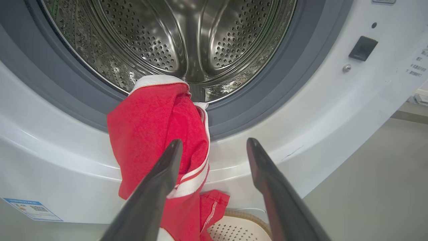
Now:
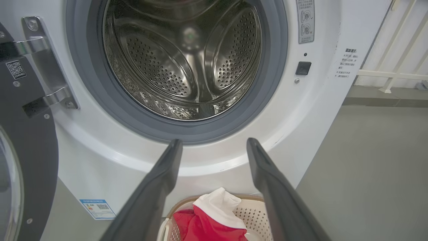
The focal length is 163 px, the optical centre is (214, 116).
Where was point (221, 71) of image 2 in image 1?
[220, 46]
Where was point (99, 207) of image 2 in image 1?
[34, 208]
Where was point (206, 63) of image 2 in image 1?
[202, 31]
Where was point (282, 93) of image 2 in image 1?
[319, 85]
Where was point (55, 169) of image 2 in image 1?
out of view
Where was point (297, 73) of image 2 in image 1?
[351, 56]
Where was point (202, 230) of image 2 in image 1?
out of view
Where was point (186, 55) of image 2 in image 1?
[177, 16]
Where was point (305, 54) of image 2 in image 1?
[373, 24]
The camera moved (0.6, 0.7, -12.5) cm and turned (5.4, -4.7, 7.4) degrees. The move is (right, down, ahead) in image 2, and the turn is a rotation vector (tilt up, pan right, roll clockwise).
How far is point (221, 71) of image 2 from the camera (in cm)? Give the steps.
Same point in image 1: (220, 46)
Lens distortion: small
Without the rotation = (220, 46) rotated by (-5.4, 4.7, -7.4) degrees = (225, 62)
Shift in y = 62 - 71 = -9 px, too small to triangulate
Estimated depth ≈ 62.2 cm
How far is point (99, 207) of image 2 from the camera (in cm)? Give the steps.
Same point in image 1: (34, 208)
Lens distortion: too large to triangulate
Estimated depth ≈ 44.5 cm
